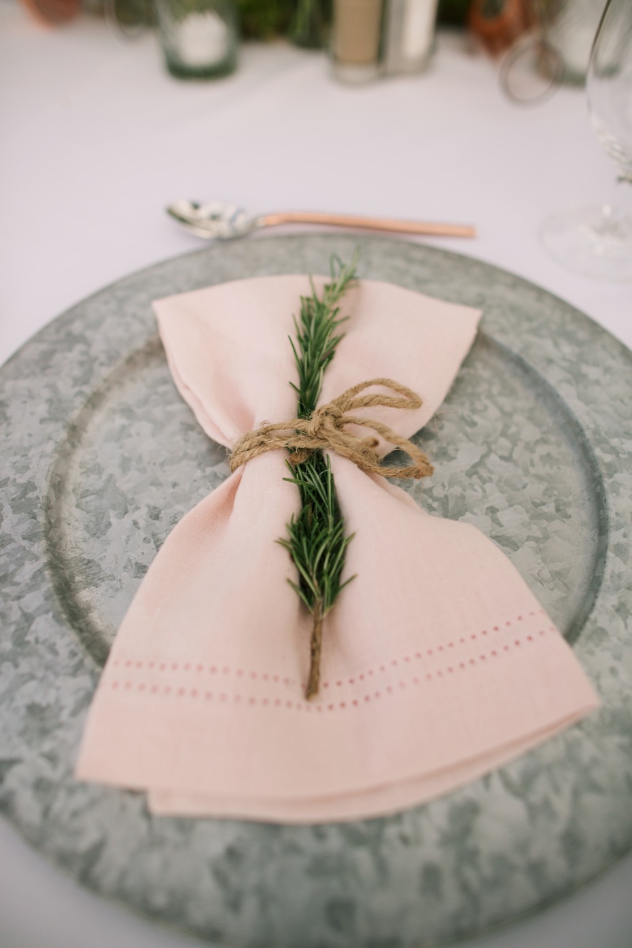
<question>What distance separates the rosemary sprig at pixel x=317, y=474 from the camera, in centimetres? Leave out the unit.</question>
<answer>30.8</answer>
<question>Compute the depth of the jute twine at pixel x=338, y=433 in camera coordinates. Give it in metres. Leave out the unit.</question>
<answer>0.299</answer>
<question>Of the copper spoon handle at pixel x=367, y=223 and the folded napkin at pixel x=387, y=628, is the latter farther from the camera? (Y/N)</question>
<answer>N</answer>
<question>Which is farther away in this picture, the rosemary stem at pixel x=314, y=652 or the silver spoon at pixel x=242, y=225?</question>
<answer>silver spoon</answer>
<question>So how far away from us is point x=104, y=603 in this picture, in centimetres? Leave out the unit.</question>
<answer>28.4</answer>
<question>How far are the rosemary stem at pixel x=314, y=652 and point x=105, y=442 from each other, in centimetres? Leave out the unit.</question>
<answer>13.7</answer>
